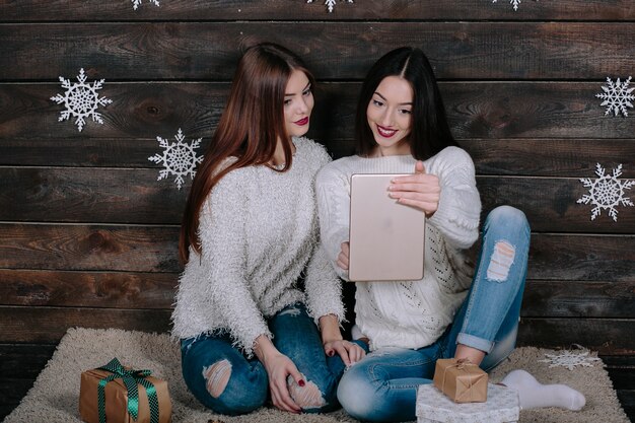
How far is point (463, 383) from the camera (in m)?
1.568
